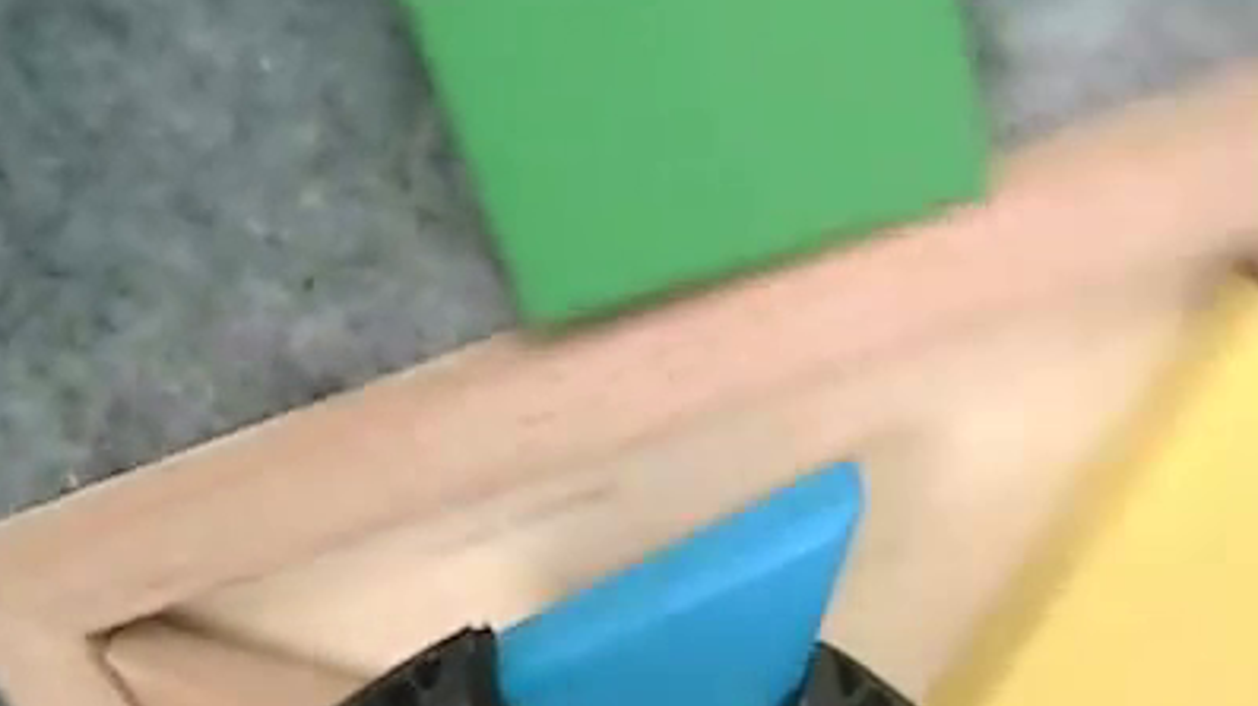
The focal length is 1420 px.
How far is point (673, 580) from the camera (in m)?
0.120
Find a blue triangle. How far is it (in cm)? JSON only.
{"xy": [651, 685], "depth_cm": 12.2}
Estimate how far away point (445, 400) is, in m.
0.122
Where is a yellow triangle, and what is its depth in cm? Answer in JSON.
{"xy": [1158, 691], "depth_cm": 12.8}
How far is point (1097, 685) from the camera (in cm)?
12.8
